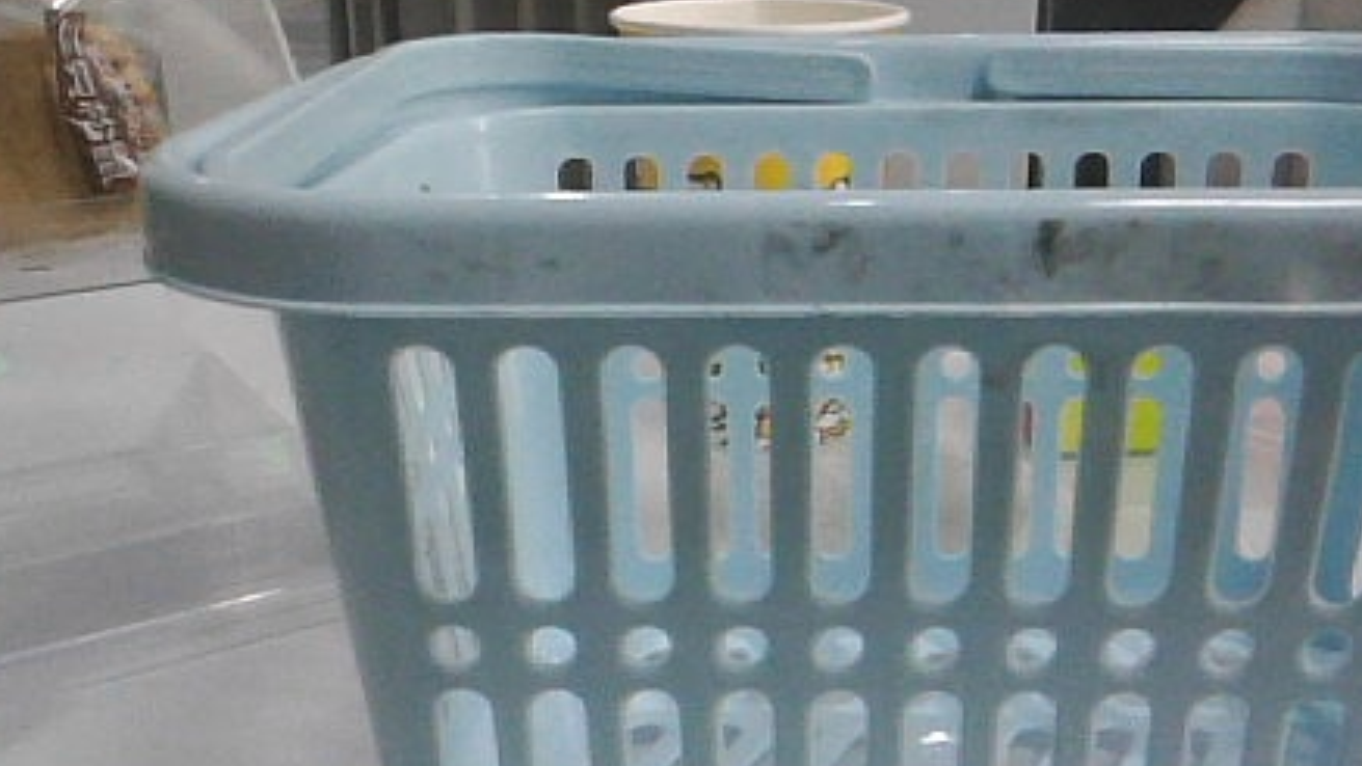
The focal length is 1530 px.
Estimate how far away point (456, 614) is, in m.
0.300
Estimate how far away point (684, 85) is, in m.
0.452
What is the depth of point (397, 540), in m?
0.295
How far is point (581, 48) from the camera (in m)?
0.448
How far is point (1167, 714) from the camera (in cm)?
30.7
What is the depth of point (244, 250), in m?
0.253
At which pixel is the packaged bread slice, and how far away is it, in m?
(35, 88), 0.532 m
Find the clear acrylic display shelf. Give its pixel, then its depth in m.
(57, 490), 0.616 m
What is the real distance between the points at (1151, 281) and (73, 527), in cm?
47.7
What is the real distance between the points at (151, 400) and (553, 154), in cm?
35.9
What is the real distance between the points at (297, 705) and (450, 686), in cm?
17.4
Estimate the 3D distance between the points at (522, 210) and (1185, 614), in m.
0.146
